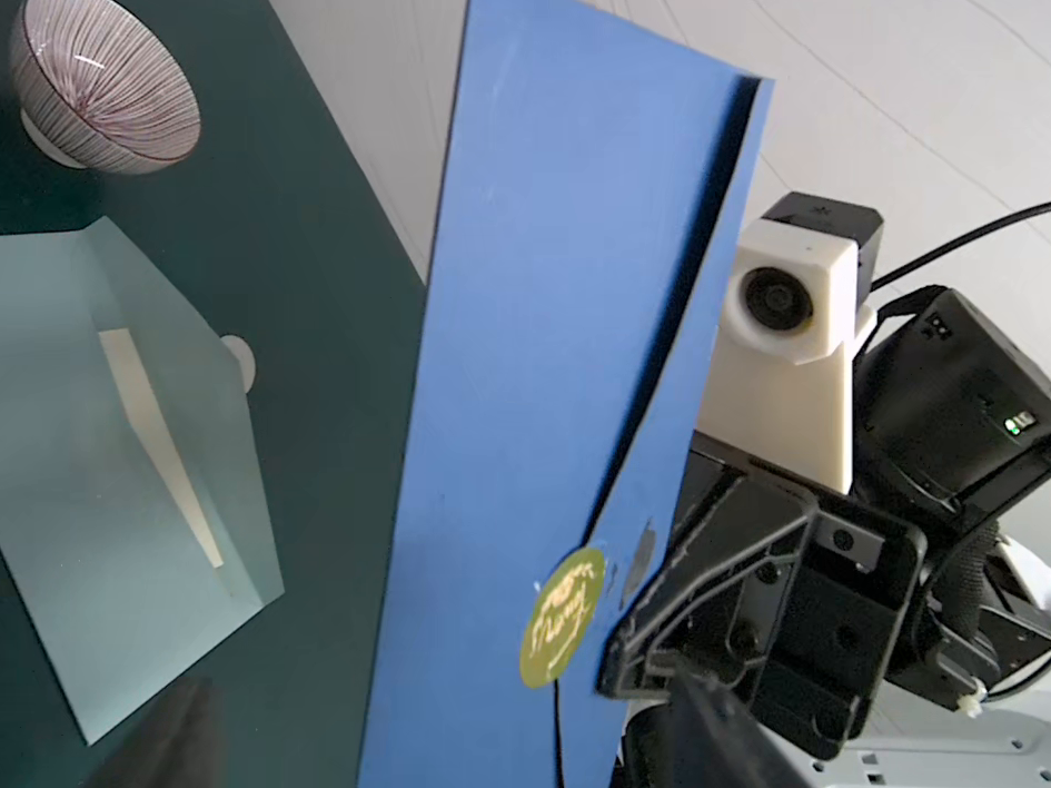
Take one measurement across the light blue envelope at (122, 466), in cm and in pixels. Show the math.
True span ≈ 22.0 cm
Edges: (22, 236), (204, 652)
Span in pixels = √((204 − 22)² + (652 − 236)²) = 454 px
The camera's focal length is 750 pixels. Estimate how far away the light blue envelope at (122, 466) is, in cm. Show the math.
Depth = focal length × true span ÷ span in pixels = 750 × 22.0 ÷ 454 = 36.3 cm
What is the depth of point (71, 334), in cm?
38.6
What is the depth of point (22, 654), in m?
0.305
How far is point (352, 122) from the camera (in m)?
0.881
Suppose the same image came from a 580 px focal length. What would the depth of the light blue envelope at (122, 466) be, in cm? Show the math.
Depth = focal length × true span ÷ span in pixels = 580 × 22.0 ÷ 454 = 28.1 cm
